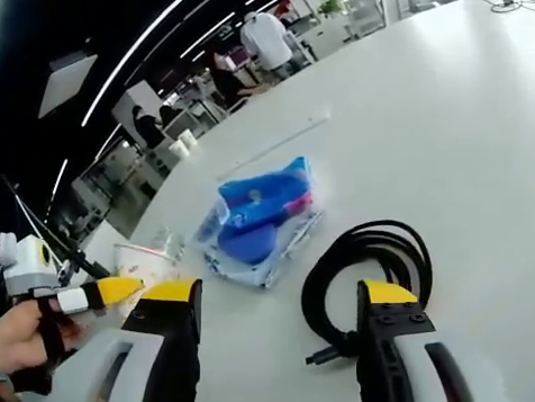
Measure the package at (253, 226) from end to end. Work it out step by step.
True span ≈ 18.2 cm
Opposite edges: (222, 275), (298, 158)
Apparent span = √((298 − 222)² + (275 − 158)²) = 140 px
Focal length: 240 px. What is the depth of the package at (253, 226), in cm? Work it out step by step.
Distance = focal length × true span ÷ apparent span = 240 × 18.2 ÷ 140 = 31.2 cm
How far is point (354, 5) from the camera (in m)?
2.33
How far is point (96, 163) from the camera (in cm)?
439.5
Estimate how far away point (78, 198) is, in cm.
392.6
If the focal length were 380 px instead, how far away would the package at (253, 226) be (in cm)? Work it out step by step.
Distance = focal length × true span ÷ apparent span = 380 × 18.2 ÷ 140 = 49.4 cm
